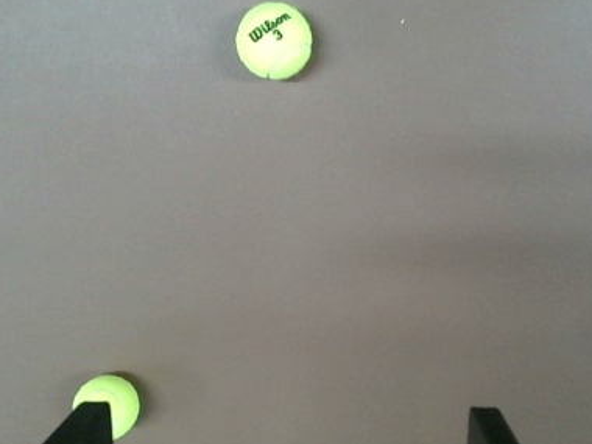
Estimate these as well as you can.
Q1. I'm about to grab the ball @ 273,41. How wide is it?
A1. Roughly 2.6 inches.

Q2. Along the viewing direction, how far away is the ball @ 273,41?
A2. Roughly 20.8 inches.

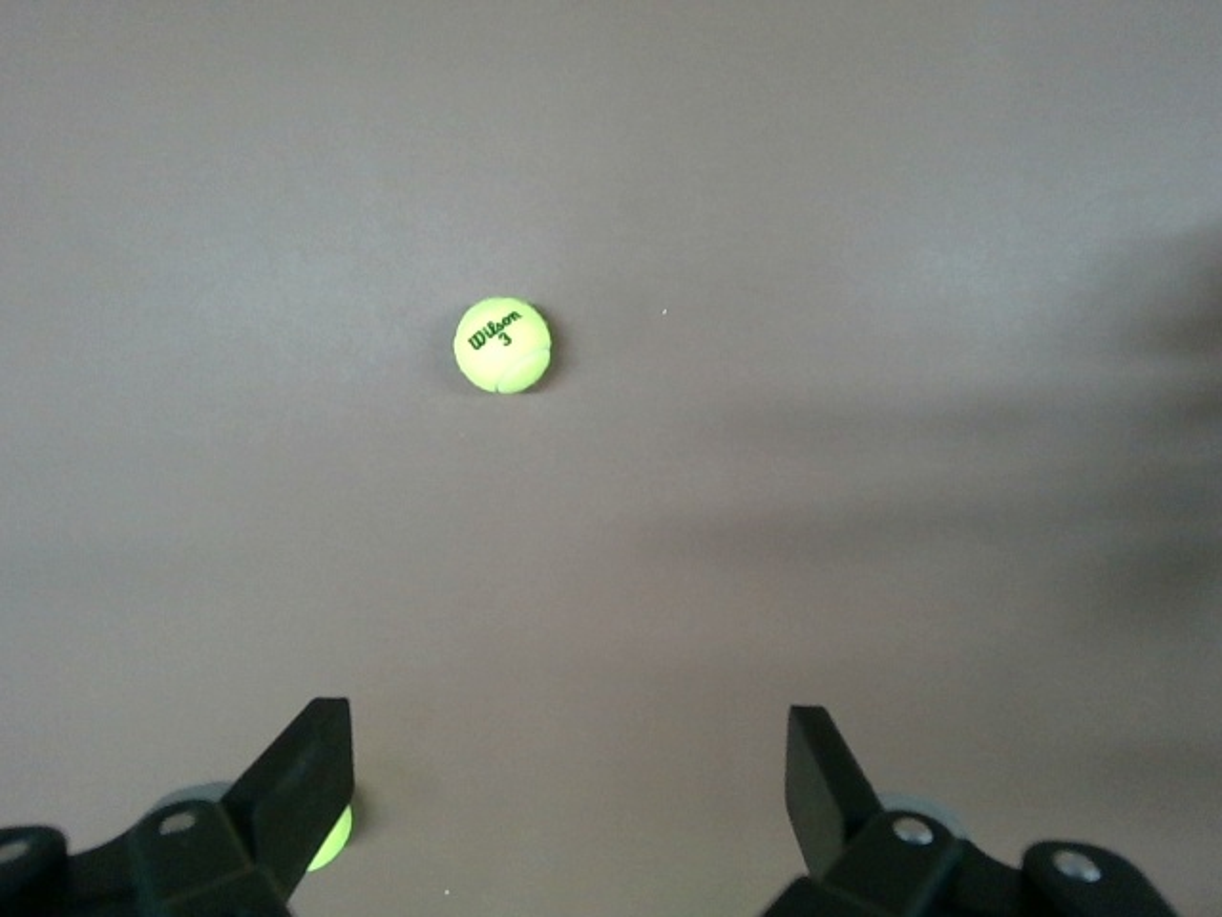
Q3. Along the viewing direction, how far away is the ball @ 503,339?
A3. Roughly 20.1 inches.

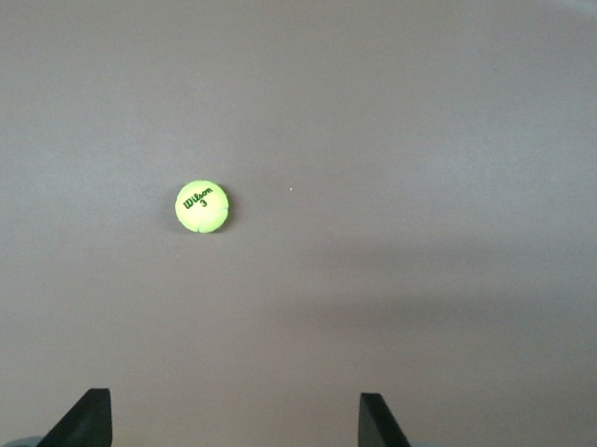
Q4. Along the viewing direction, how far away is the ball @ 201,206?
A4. Roughly 20.9 inches.

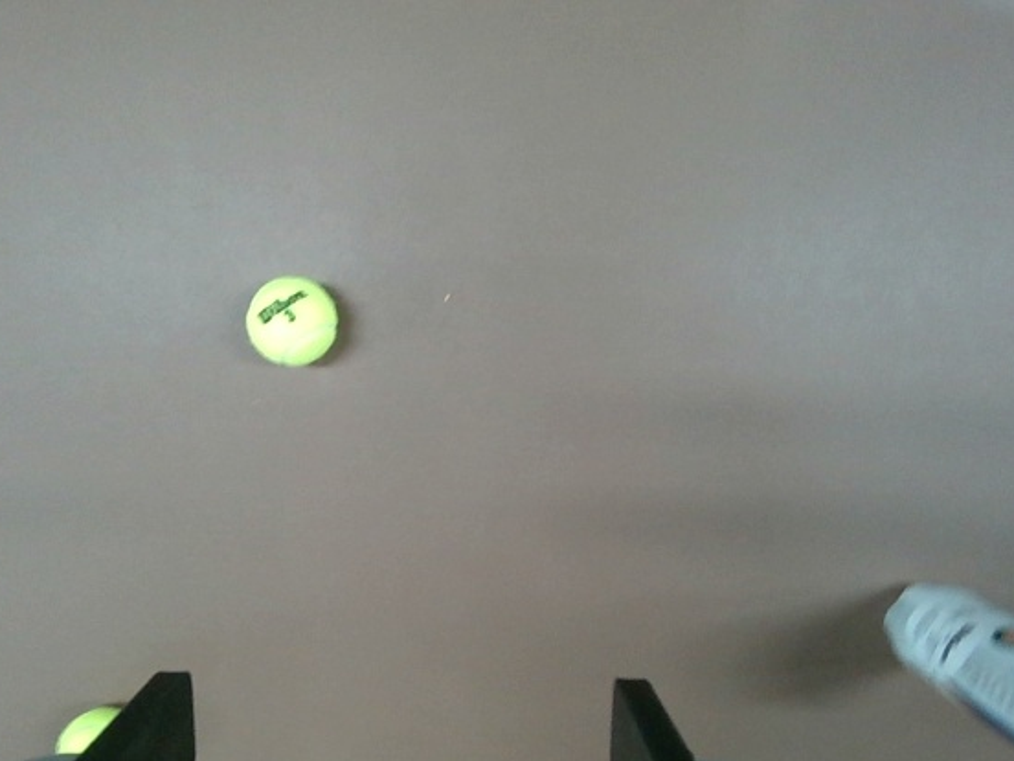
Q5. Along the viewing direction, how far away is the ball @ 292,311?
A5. Roughly 21.0 inches.

